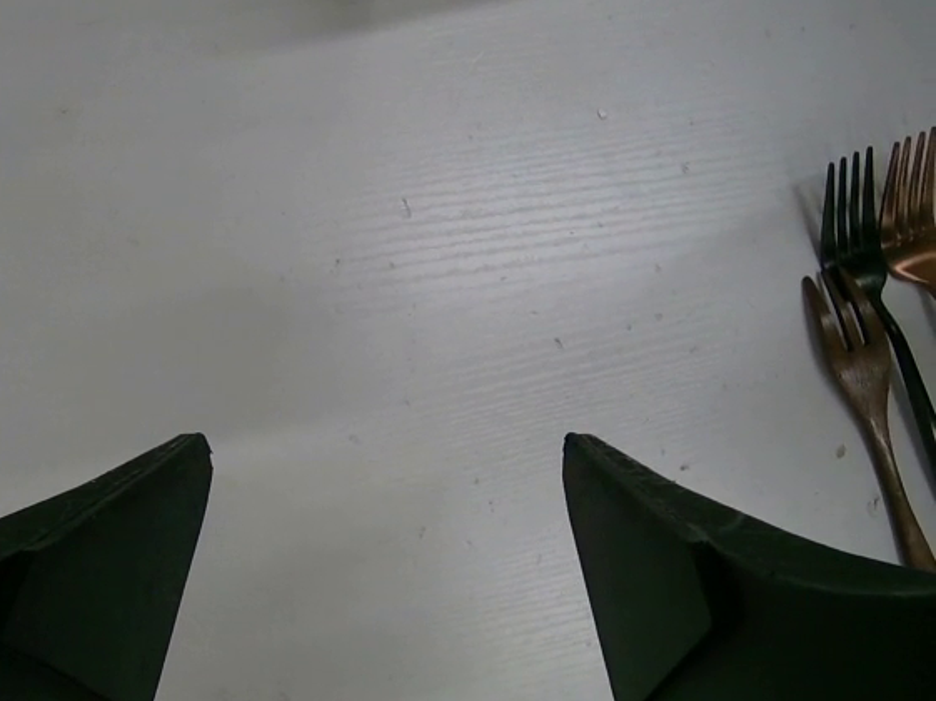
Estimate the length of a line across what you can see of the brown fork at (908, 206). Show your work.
True size ≈ 5.8 cm
Endpoints: (908, 137), (908, 281)
Size in pixels = 281 − 137 = 144 px
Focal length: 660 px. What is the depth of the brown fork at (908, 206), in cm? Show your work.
Distance from the camera = focal length × true size / size in pixels = 660 × 5.8 / 144 = 26.6 cm
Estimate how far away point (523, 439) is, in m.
0.26
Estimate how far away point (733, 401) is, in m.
0.27
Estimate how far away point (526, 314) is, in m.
0.26
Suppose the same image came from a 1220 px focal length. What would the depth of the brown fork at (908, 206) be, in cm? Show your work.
Distance from the camera = focal length × true size / size in pixels = 1220 × 5.8 / 144 = 49.1 cm
